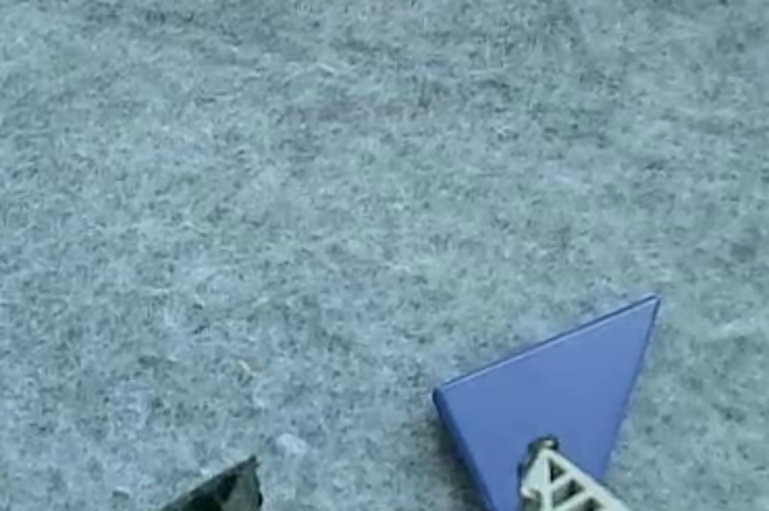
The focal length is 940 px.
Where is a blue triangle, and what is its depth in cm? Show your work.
Location: (564, 387)
Edges: (543, 343), (601, 481)
Apparent span = sqrt((601 - 543)^2 + (481 - 343)^2) = 150 px
True span: about 2.7 cm
Distance from the camera = focal length * true span / apparent span = 940 * 2.7 / 150 = 16.9 cm
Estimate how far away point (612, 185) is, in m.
0.20
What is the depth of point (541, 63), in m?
0.21
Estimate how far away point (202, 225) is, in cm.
20.2
